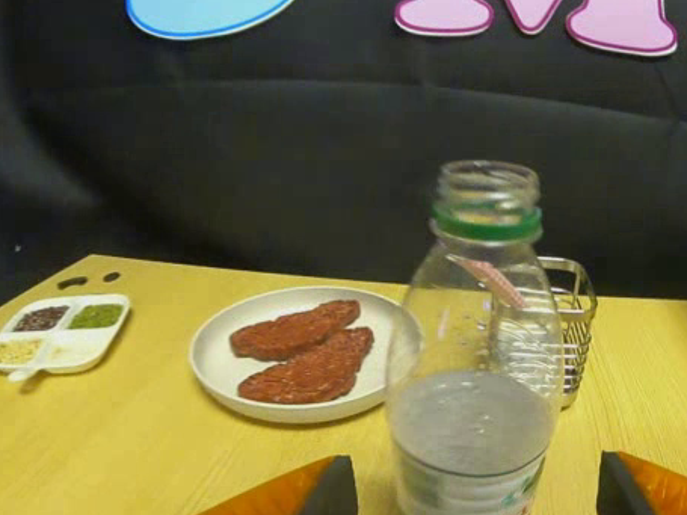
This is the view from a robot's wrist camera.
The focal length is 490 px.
[request] Does the spot at (x=130, y=237) appear closer to the camera than the spot at (x=260, y=112) in this picture? True or false?
[reply] false
[request] Could you estimate how far the spot at (x=412, y=76) is from the camera? Answer in inches. Answer in a sentence.
[reply] It's roughly 21.5 inches from the lens.
[request] does the spot at (x=634, y=117) sit further than 10 inches away from the lens
True or false?
[reply] true
[request] Please tell me the depth of the spot at (x=624, y=477) as seen from the camera. Answer in inches. Tell me briefly.
[reply] About 4.4 inches from the camera.
[request] depth from camera for the spot at (x=506, y=456)
Answer in inches. Answer in a sentence.
[reply] It's roughly 5.5 inches from the lens.
[request] From the camera, how far is the spot at (x=674, y=165)? Answer in inches. Tell me briefly.
[reply] Estimated at 20.6 inches.
[request] Let me check the distance from the spot at (x=130, y=237) to the spot at (x=412, y=76). Answer in inches. Tell me briefly.
[reply] Roughly 19.9 inches in a straight line.
[request] Report the point-to-point distance between the spot at (x=634, y=117) and the spot at (x=506, y=456). Answer in inches. Answer in a sentence.
[reply] It's about 21.8 inches.
